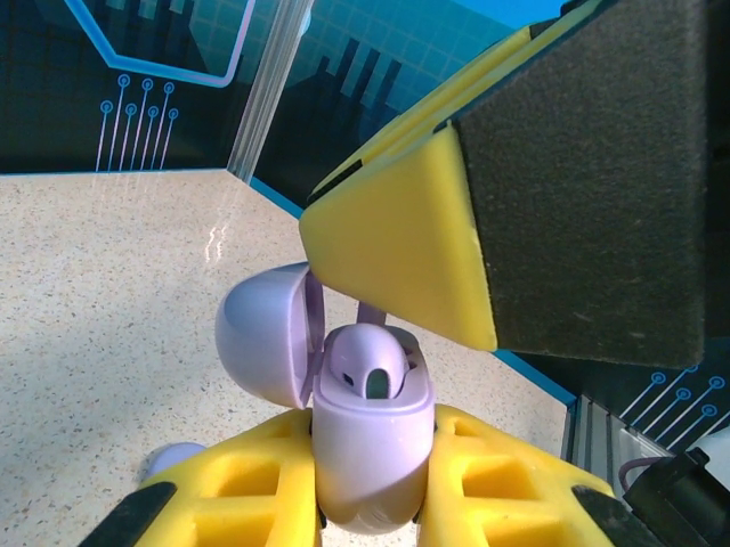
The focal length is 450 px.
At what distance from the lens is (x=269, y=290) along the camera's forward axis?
7.1 centimetres

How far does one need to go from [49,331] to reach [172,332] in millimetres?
99

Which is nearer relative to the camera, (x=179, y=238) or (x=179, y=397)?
(x=179, y=397)

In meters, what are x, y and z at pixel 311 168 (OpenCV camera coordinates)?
(-0.098, -0.195, 0.826)

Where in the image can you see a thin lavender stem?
(367, 311)

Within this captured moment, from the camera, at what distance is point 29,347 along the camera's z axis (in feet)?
1.140

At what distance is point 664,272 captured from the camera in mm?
63

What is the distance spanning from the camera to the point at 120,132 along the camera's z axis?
644 mm

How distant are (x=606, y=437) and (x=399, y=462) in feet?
2.186

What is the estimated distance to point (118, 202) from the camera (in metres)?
0.580

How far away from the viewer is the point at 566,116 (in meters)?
0.056

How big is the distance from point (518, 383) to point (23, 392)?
563 millimetres

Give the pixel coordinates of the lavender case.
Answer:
(371,438)

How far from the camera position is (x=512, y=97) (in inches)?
2.22

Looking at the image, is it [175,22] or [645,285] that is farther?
[175,22]

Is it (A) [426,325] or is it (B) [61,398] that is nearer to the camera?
(A) [426,325]

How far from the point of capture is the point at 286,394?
0.070 meters

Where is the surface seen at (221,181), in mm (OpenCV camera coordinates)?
(-251, -160, 779)

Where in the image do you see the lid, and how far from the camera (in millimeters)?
[265, 331], 67 millimeters

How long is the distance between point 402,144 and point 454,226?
23 mm
